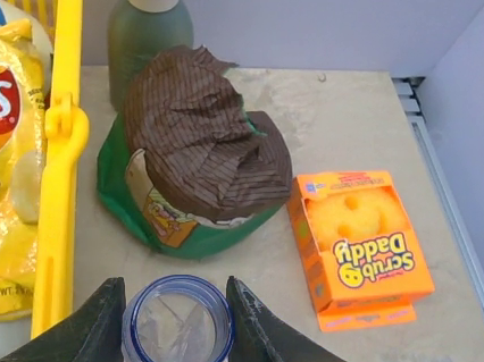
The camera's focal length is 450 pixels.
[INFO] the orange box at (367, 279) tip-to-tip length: 15.7 centimetres
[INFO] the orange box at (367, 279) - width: 11.2 centimetres
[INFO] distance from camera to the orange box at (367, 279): 41.0 centimetres
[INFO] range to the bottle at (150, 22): 40.0 centimetres
